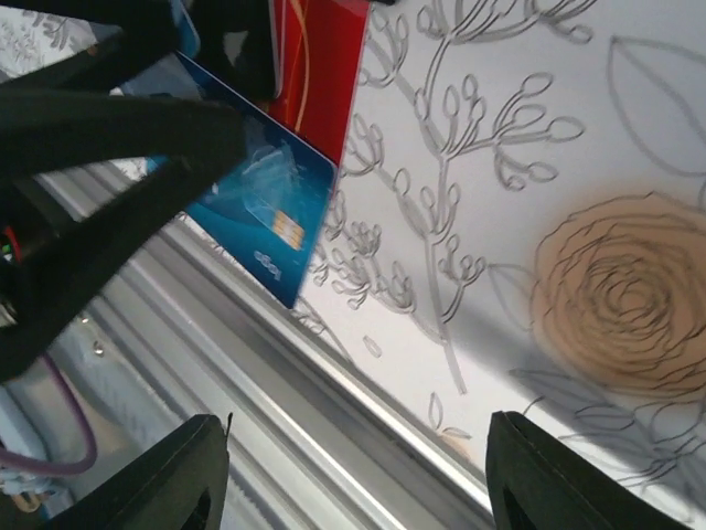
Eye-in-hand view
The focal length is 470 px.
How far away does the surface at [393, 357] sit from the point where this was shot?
12.9 cm
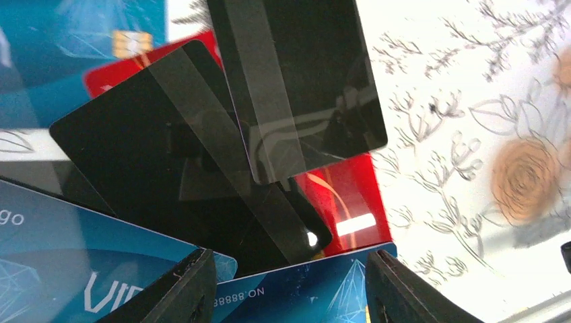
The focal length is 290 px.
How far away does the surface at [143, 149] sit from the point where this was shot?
9.3 cm
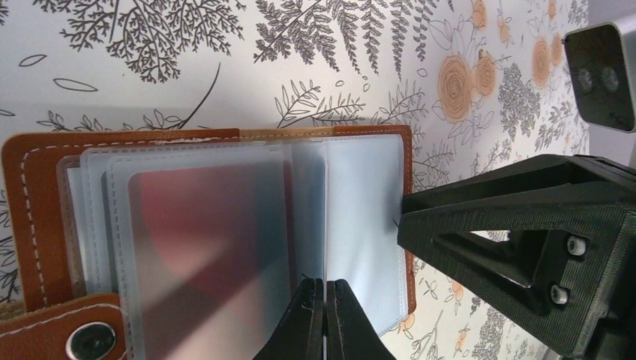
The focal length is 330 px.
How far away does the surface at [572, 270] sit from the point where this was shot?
11.8 cm
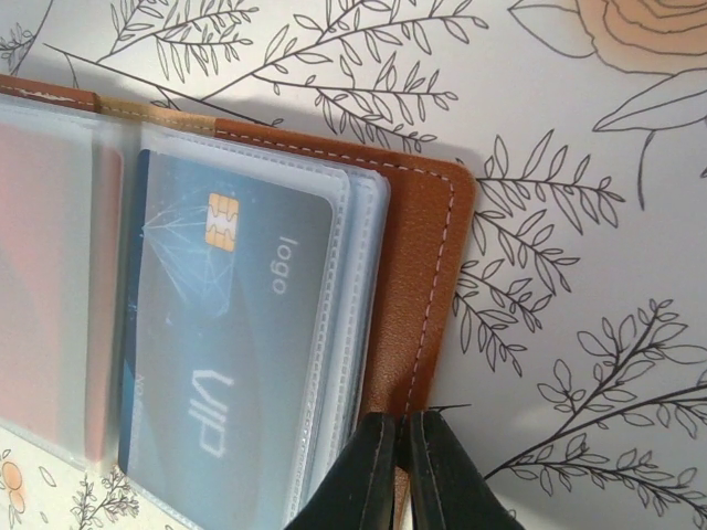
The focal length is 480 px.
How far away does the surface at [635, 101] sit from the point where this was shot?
6.9 cm
